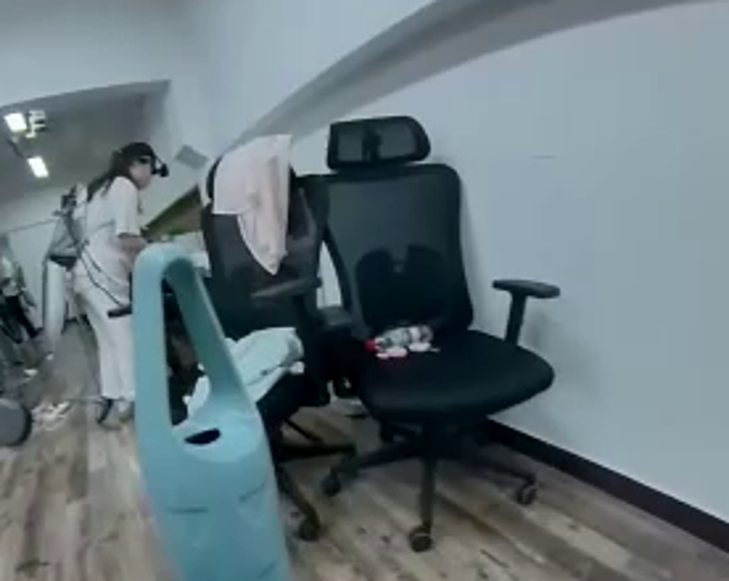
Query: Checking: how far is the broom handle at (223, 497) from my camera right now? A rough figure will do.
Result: 6 centimetres
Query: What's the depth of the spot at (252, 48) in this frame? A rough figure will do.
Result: 206 centimetres
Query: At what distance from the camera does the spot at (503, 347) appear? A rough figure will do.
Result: 121 centimetres
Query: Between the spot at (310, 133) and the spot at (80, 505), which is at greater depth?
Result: The spot at (310, 133)
